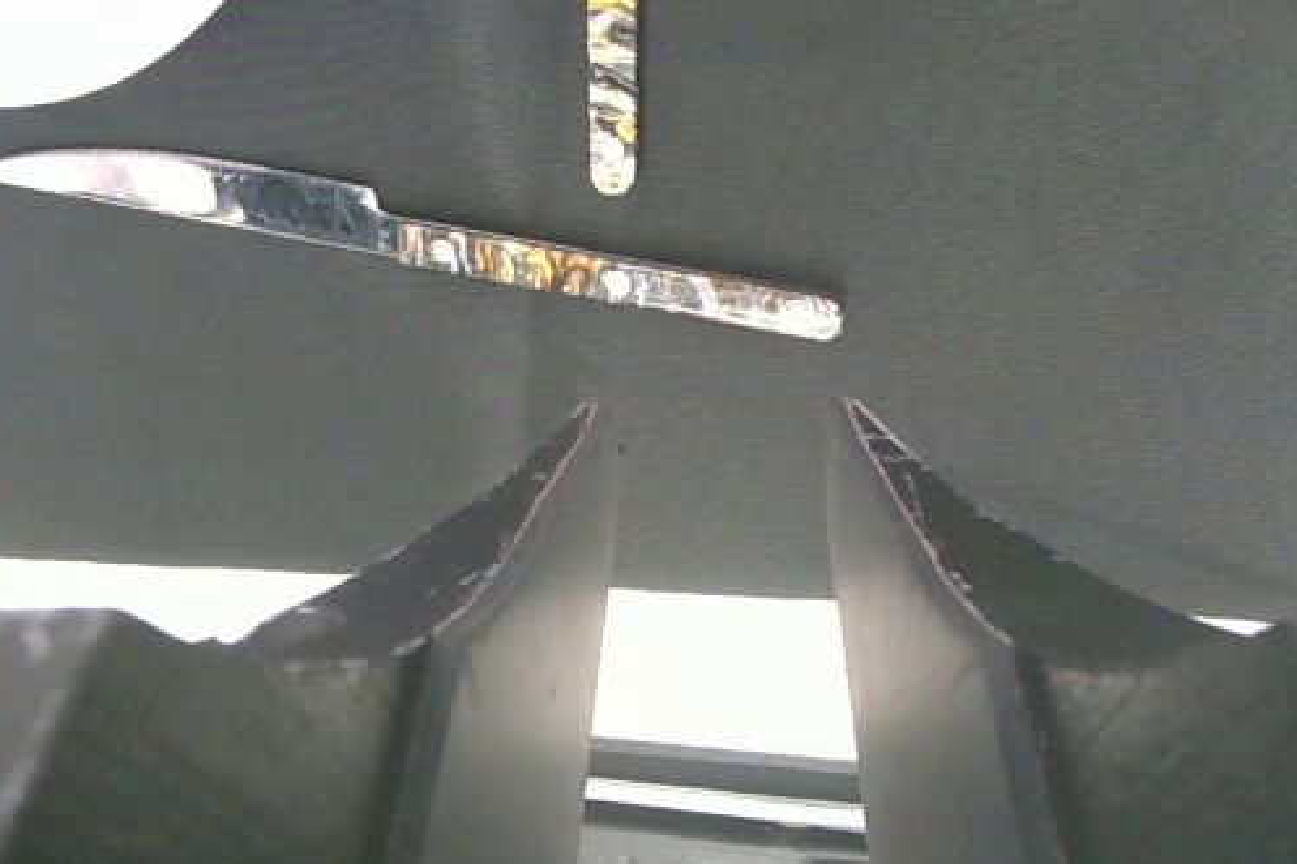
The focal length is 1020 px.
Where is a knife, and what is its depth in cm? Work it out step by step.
Position in the image: (233, 194)
Endpoints: (32, 154), (840, 319)
Size in pixels = sqrt((840 - 32)^2 + (319 - 154)^2) = 825 px
Actual size: about 21.8 cm
Depth = focal length * actual size / size in pixels = 1020 * 21.8 / 825 = 27.0 cm
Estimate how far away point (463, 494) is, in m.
0.293
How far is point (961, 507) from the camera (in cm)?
10.1
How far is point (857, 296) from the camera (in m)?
0.256
